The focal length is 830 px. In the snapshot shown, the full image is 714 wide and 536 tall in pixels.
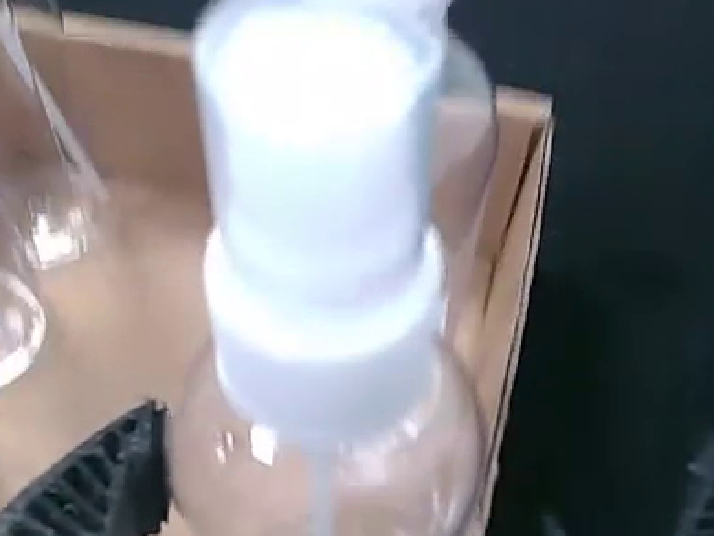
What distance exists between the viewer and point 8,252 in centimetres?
22.1

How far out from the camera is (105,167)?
0.790 feet

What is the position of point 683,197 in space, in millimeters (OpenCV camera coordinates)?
(90, -19, 245)

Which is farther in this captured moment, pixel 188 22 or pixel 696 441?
pixel 188 22

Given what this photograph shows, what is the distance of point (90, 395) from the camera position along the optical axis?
0.202 metres

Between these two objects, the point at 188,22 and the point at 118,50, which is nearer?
the point at 118,50

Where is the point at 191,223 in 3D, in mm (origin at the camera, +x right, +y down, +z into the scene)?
(-48, -13, 238)

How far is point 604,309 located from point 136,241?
12.8 cm

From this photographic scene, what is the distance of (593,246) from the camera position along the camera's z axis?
234 mm

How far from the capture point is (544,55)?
0.928 ft

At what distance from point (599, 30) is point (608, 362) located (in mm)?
129

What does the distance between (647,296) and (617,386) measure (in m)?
0.029

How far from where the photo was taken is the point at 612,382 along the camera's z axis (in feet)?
0.685

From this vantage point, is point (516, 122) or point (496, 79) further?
point (496, 79)

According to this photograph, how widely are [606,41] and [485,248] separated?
4.03 inches

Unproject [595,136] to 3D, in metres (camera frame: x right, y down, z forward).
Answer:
(0.070, -0.038, 0.260)

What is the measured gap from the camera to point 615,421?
203 mm

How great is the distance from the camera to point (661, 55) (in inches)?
11.13

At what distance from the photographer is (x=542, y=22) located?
0.293 metres

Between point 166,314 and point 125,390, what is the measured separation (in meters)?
0.025
